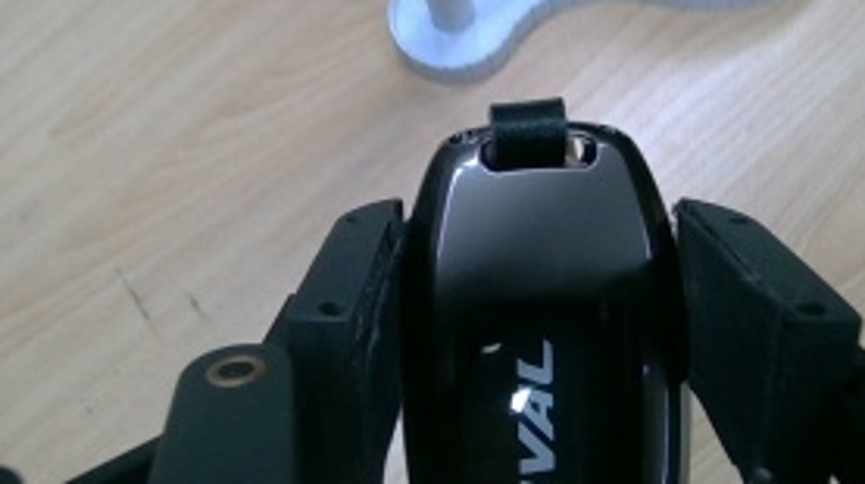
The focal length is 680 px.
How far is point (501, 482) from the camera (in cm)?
9.2
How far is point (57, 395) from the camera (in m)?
0.297
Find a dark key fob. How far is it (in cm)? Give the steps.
Pixel: (541, 304)
Opposite edges: (404, 346), (685, 346)
Size in pixels = 685 - 404 = 281 px
True size ≈ 3.9 cm
Distance = focal length * true size / size in pixels = 680 * 3.9 / 281 = 9.4 cm
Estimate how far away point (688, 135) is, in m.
0.290
